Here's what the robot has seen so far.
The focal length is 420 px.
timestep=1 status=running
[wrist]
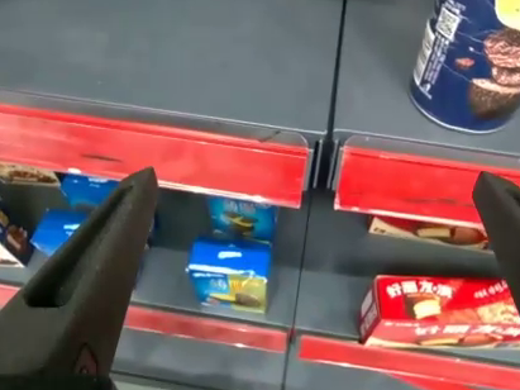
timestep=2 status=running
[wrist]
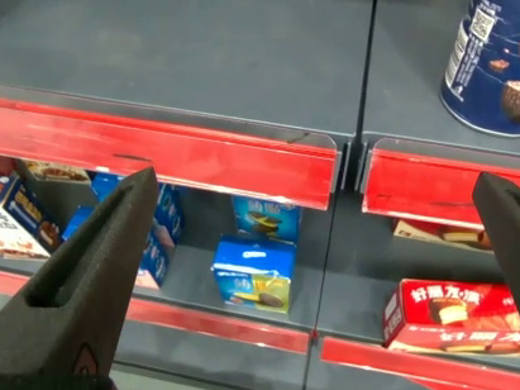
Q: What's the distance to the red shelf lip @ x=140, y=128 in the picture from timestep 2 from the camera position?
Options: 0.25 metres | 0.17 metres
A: 0.25 metres
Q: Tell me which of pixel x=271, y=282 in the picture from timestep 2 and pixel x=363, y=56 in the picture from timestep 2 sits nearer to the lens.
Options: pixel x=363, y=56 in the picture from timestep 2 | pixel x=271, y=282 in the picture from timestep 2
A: pixel x=363, y=56 in the picture from timestep 2
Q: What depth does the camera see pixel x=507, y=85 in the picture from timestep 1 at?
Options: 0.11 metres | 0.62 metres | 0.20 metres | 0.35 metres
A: 0.20 metres
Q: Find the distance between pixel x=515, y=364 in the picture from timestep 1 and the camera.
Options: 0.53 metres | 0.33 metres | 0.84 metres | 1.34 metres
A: 0.53 metres
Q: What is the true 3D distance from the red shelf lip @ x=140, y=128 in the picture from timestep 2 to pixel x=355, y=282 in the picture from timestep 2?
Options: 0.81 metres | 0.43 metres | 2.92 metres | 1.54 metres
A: 0.43 metres
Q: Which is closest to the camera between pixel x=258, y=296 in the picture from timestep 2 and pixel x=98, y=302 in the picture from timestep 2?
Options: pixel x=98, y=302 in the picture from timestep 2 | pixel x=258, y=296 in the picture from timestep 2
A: pixel x=98, y=302 in the picture from timestep 2
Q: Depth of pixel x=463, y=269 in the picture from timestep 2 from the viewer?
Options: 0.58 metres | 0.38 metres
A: 0.58 metres
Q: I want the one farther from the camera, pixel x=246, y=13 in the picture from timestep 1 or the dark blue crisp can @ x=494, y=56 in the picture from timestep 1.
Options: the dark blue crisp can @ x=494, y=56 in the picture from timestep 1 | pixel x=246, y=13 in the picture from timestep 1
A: pixel x=246, y=13 in the picture from timestep 1
